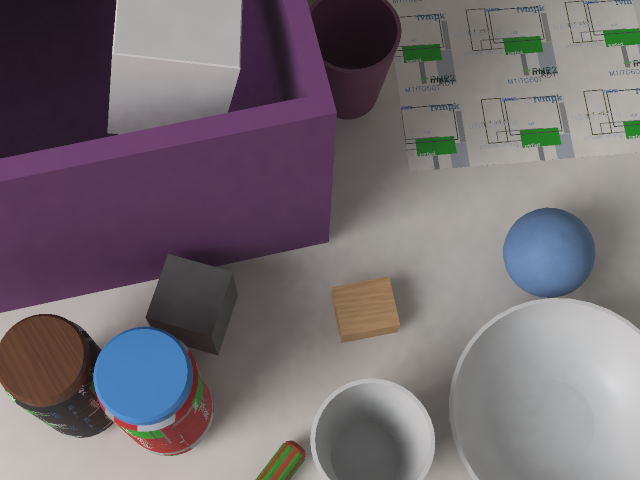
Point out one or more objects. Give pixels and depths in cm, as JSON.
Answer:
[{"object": "jar", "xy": [154, 390], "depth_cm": 59.4}, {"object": "cup", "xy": [356, 47], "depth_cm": 79.9}]

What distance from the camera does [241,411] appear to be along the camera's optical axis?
0.729 meters

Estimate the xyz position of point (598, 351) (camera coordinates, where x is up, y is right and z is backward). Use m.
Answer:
(-0.081, 0.203, -0.728)

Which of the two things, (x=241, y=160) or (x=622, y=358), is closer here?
(x=241, y=160)

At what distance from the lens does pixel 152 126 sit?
2.091 ft

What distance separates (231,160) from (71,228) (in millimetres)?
119

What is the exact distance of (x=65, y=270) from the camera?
27.57 inches

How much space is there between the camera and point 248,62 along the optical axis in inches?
32.41

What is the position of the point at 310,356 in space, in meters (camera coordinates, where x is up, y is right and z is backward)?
(-0.087, -0.007, -0.744)

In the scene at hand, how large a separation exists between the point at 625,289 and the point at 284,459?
29.1cm

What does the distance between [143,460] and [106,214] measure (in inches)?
7.74

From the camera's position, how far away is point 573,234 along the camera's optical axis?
710 millimetres

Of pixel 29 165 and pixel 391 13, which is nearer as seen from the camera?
pixel 29 165

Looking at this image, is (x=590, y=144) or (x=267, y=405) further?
(x=590, y=144)

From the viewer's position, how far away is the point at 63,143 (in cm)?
79.6

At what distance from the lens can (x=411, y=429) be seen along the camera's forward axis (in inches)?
26.67

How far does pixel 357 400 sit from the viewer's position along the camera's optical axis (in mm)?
678

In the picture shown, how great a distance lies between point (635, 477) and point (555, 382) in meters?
0.086
